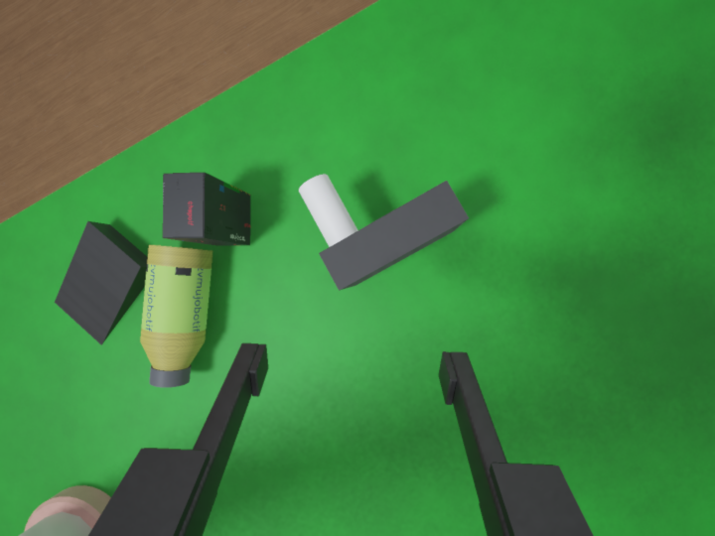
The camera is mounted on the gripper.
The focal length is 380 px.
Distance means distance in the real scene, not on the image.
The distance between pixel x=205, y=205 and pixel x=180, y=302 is 8.4 centimeters.
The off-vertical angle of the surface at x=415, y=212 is 90 degrees.
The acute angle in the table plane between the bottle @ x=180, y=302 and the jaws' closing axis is 87 degrees.
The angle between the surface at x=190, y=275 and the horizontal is 51 degrees.
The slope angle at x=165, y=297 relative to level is 12 degrees.
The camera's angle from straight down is 7 degrees.
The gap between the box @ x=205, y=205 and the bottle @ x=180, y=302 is 0.5 centimeters.
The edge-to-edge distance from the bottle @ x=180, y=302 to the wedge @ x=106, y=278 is 1.1 centimeters.
